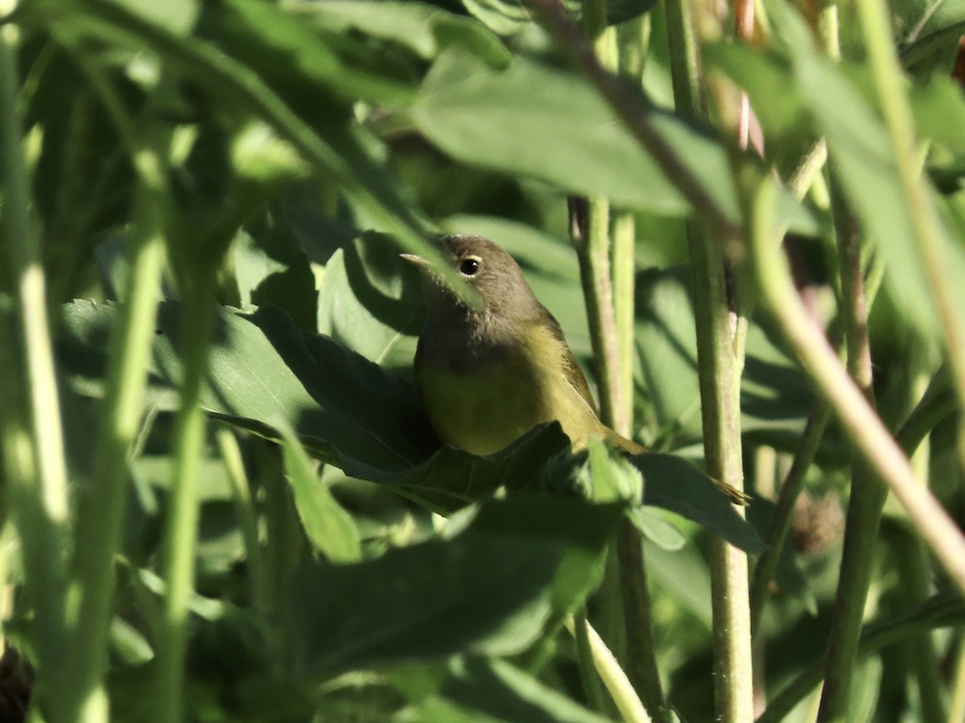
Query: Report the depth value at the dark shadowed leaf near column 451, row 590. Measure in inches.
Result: 27 inches
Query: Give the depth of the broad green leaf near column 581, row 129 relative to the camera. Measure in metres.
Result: 0.64 metres
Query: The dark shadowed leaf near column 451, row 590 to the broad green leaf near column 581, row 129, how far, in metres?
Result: 0.14 metres
